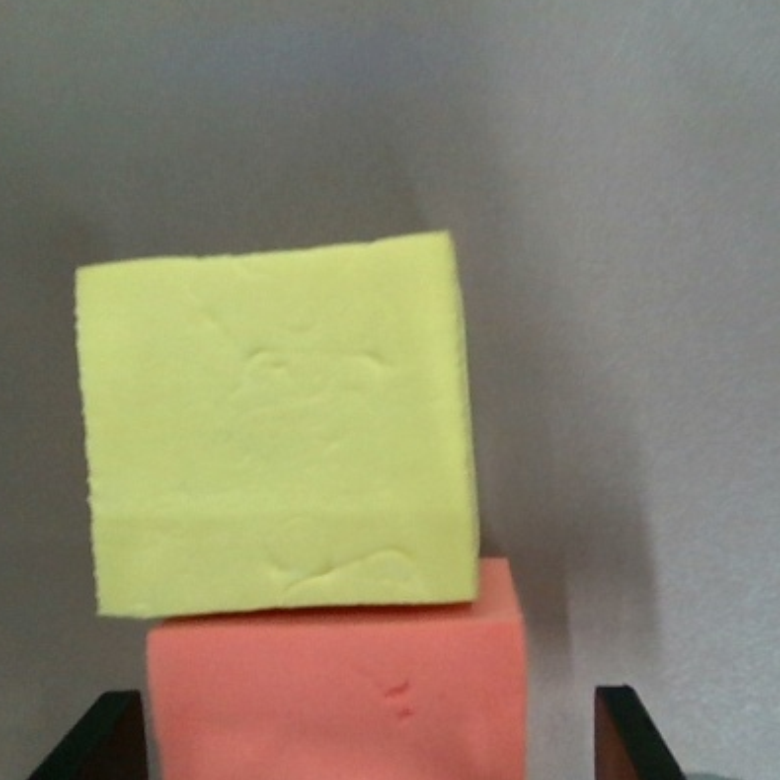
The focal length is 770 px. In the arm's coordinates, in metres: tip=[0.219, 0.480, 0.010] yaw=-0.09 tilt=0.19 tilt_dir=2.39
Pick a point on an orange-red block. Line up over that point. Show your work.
Orange-red block: at (348, 751)
Going straight down, the gripper lands at: (370, 698)
Offset right in the image ≈ 0.005 m, ignoring height (the point only appears left of the landing spot because of the viewpoint)
Offset up in the image ≈ 0.005 m, ignoring height (the point only appears below the landing spot because of the viewpoint)
Image right, in the arm's axes = (cos(yaw), sin(yaw)) = (cos(-0.09), sin(-0.09)) = (0.996, -0.090)
Image up, in the arm's axes = (-sin(yaw), cos(yaw)) = (0.090, 0.996)
Move = offset right × image right + offset up × image up = 0.005 × (0.996, -0.090) + 0.005 × (0.090, 0.996) = (0.005, 0.005) m
New position = tip + move = (0.219, 0.480) + (0.005, 0.005) = (0.224, 0.485) m
Length of the move = √(0.005² + 0.005²) = 0.007 m
Lined up before the move (within 0.02 m)? 0.007 < 0.02, so yes
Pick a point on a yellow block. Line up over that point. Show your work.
Yellow block: at (277, 429)
Going straight down, the gripper lands at: (370, 698)
Offset right in the image ≈ -0.006 m
Offset up in the image ≈ 0.059 m
Image right, in the arm's axes = (cos(yaw), sin(yaw)) = (cos(-0.09), sin(-0.09)) = (0.996, -0.090)
Image up, in the arm's axes = (-sin(yaw), cos(yaw)) = (0.090, 0.996)
Move = offset right × image right + offset up × image up = -0.006 × (0.996, -0.090) + 0.059 × (0.090, 0.996) = (-0.001, 0.059) m
New position = tip + move = (0.219, 0.480) + (-0.001, 0.059) = (0.218, 0.539) m
Length of the move = √((-0.001)² + 0.059²) = 0.059 m
Lined up before the move (within 0.02 m)? 0.059 ≥ 0.02, so no
